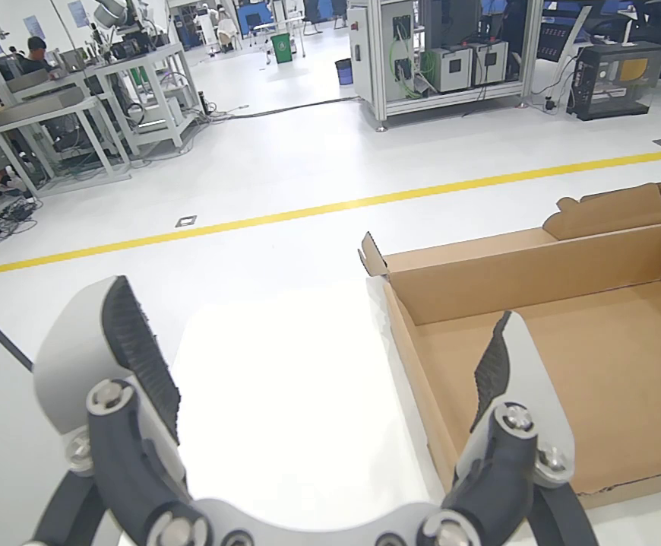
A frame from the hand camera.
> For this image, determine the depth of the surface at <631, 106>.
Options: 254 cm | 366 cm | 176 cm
254 cm
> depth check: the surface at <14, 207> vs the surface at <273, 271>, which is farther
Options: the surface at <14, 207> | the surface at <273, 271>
the surface at <14, 207>
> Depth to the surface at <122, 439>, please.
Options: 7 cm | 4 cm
7 cm
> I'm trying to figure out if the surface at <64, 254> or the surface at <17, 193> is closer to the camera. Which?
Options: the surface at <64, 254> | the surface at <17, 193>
the surface at <64, 254>
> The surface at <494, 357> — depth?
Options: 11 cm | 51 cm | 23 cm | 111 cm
11 cm
